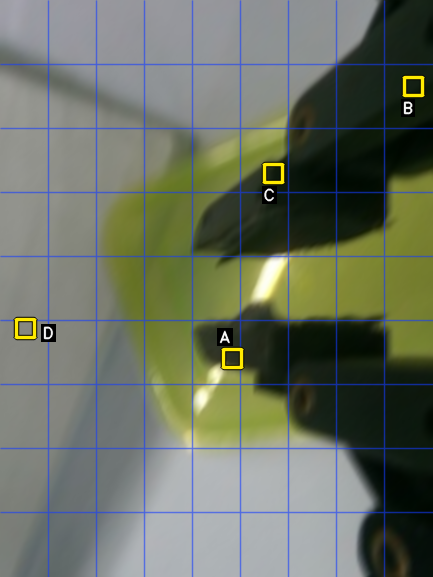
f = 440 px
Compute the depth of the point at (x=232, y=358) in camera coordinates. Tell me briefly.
Roughly 9.4 centimeters from the viewpoint.
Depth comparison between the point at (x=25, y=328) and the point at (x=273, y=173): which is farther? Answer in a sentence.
The point at (x=25, y=328) sits farther back.
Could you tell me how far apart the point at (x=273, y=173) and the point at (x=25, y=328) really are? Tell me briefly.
Somewhere around 22.7 centimeters.
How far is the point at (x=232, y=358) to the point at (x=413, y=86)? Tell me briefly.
approx 5.9 centimeters
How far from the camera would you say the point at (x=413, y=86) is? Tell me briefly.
5.2 centimeters.
